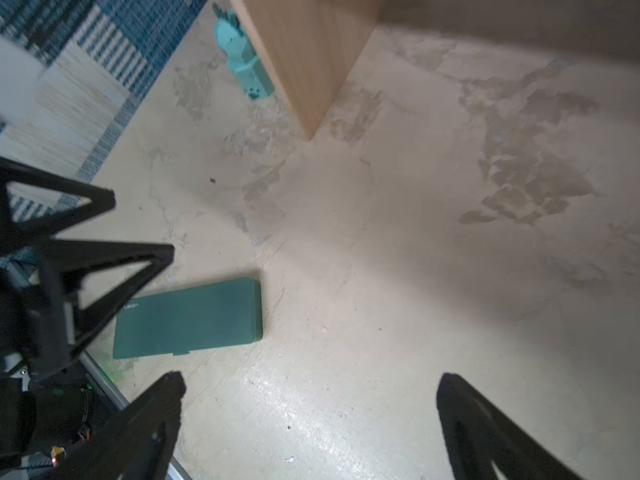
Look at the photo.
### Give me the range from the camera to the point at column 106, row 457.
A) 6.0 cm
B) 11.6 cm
A) 6.0 cm

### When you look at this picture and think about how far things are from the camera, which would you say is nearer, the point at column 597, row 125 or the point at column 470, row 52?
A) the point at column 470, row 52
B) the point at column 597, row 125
B) the point at column 597, row 125

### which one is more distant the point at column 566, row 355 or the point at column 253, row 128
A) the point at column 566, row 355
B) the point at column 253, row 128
B) the point at column 253, row 128

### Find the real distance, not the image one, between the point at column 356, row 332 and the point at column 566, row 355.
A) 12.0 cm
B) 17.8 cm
B) 17.8 cm

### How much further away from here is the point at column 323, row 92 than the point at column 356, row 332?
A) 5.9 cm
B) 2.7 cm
A) 5.9 cm

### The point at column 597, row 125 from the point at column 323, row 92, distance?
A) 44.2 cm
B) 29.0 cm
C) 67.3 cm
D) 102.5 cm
B) 29.0 cm

